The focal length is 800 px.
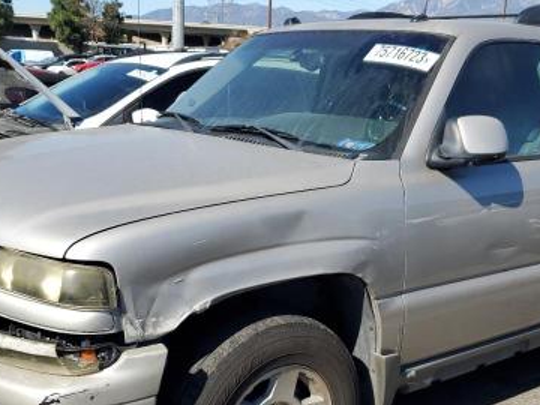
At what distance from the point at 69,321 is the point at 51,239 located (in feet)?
0.86

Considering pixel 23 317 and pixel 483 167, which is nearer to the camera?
pixel 23 317

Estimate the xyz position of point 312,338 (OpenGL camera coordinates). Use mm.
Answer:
(159, -504, -2923)

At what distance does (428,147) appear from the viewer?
3.31 m

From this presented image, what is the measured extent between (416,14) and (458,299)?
155 cm

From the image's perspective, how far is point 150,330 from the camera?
2.54 m

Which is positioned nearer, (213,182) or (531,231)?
(213,182)

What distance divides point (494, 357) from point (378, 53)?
1554 millimetres

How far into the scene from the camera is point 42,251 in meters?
2.49

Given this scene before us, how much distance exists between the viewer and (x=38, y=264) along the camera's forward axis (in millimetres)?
2528

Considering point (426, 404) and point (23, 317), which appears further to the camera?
point (426, 404)

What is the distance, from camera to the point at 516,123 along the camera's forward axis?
148 inches

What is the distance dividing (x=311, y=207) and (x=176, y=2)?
17770mm

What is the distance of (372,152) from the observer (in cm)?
328

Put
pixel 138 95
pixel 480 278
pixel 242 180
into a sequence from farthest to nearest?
pixel 138 95 → pixel 480 278 → pixel 242 180

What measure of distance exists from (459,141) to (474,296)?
2.43ft

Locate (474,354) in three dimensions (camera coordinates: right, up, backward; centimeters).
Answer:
(96, -71, -363)

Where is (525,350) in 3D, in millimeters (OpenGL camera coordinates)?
(1313, -756, -3978)

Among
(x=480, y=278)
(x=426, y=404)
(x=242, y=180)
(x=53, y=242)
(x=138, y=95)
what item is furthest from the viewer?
(x=138, y=95)

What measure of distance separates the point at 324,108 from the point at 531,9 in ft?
4.89

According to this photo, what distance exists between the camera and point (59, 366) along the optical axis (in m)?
2.53

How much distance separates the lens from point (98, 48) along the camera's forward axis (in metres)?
57.0

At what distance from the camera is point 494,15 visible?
4.35m
